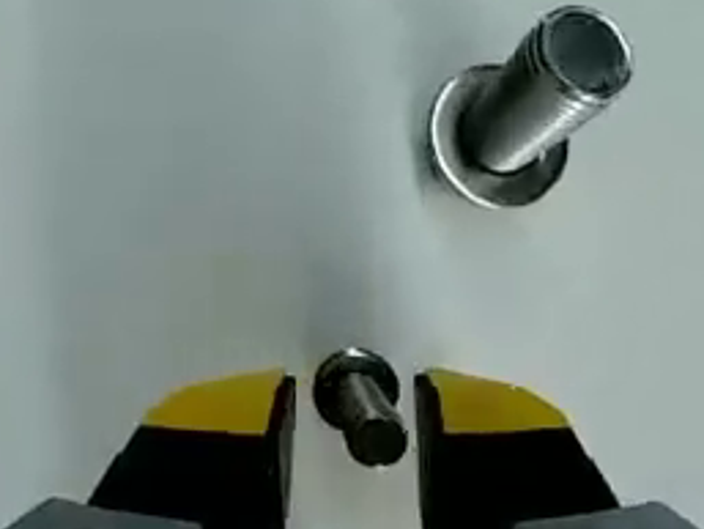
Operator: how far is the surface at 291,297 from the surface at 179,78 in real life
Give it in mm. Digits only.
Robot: 67
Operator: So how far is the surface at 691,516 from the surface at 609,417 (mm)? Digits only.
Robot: 54
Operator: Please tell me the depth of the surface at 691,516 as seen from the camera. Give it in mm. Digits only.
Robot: 153
